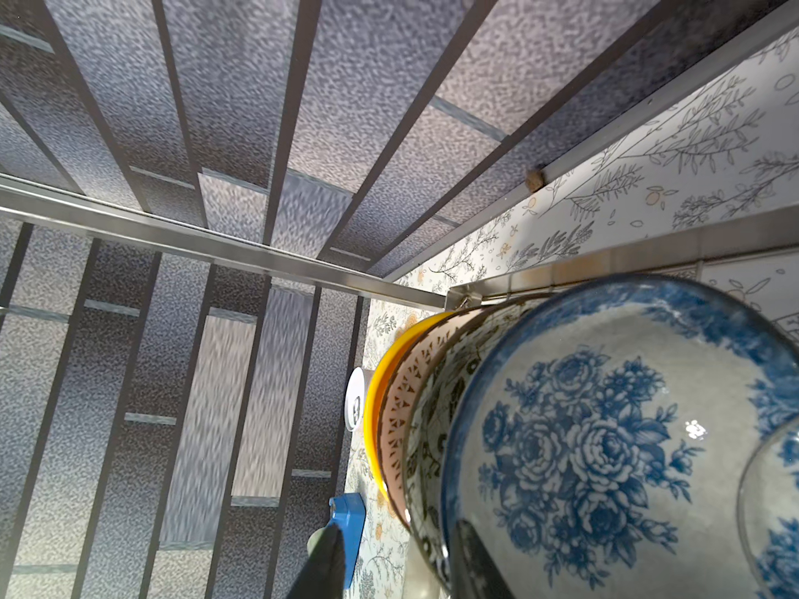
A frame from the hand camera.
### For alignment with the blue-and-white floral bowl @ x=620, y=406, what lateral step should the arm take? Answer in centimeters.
8.1 cm right.

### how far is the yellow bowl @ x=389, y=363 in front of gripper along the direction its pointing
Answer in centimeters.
9.6 cm.

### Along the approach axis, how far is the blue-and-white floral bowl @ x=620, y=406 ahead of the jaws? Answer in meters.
0.046 m.

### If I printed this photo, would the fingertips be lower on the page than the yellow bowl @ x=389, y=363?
Yes.

